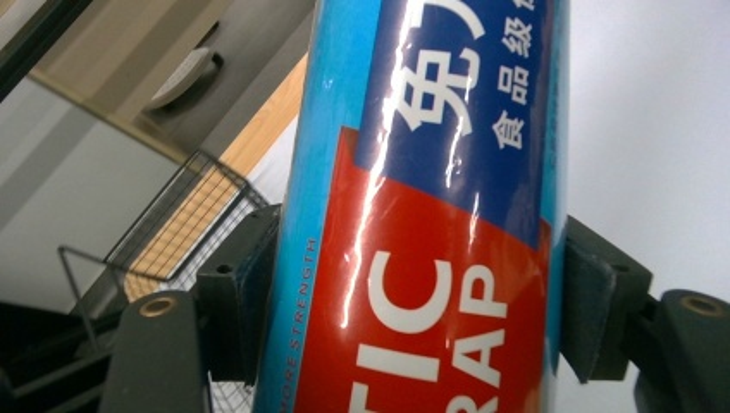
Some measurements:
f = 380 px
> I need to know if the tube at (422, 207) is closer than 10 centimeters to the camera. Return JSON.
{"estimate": true}
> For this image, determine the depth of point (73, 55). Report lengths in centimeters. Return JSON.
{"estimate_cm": 105.3}
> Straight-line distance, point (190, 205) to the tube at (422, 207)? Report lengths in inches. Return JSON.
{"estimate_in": 17.9}
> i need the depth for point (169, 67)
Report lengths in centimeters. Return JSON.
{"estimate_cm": 122.3}
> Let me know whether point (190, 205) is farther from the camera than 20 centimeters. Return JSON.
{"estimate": true}
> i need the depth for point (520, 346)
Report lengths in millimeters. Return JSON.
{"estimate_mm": 64}
